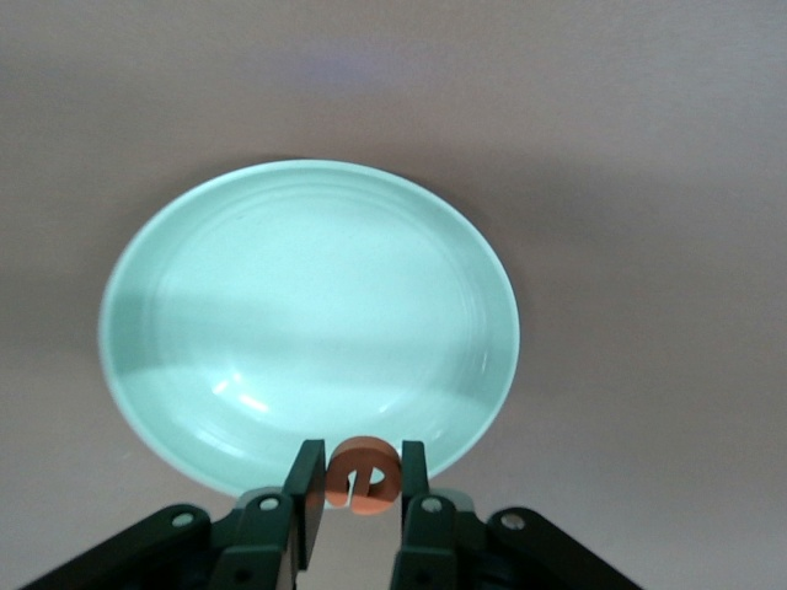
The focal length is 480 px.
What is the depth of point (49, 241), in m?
0.219
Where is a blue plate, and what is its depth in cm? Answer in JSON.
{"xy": [301, 300], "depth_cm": 24.0}
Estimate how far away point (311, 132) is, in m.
0.208
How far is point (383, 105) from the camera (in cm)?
20.6
